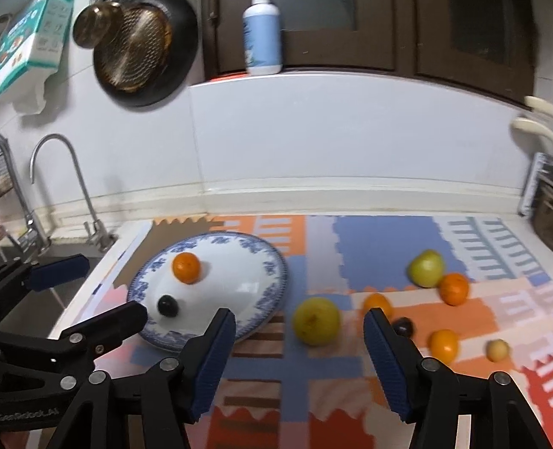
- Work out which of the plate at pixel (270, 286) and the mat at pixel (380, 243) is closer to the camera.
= plate
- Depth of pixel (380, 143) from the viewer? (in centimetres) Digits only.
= 41.7
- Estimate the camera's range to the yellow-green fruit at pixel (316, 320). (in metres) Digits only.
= 0.221
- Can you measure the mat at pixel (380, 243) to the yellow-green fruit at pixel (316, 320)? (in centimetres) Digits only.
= 20.5
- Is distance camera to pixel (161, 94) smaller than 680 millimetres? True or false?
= True.
